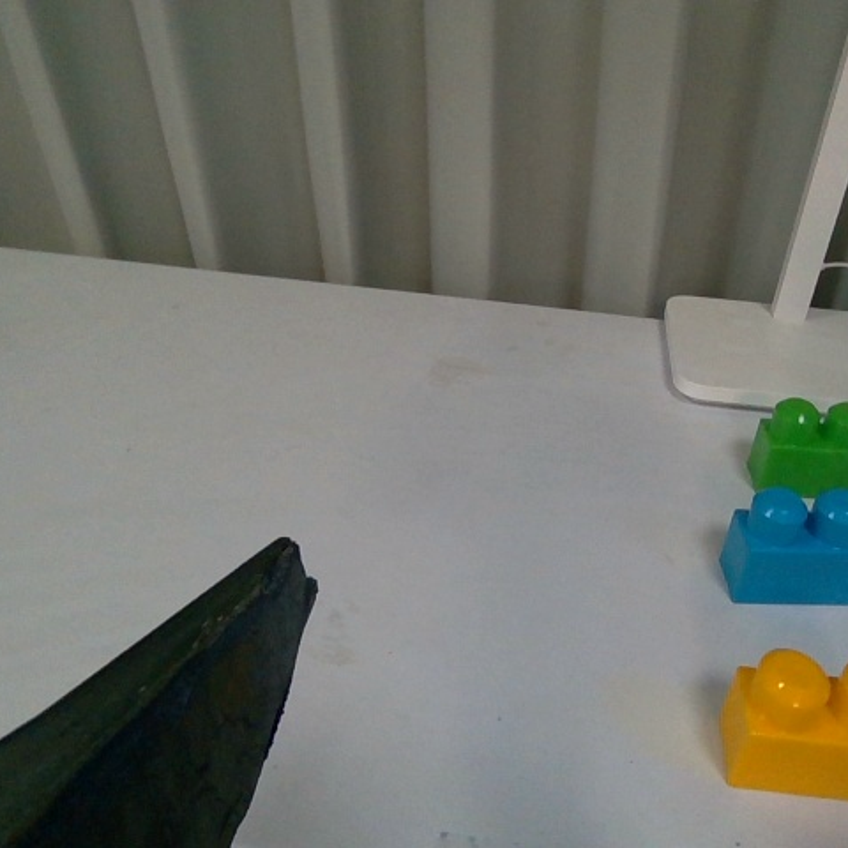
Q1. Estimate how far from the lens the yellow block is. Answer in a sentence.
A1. Its depth is about 256 mm.

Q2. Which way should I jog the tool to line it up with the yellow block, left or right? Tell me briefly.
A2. Going by the photo, right.

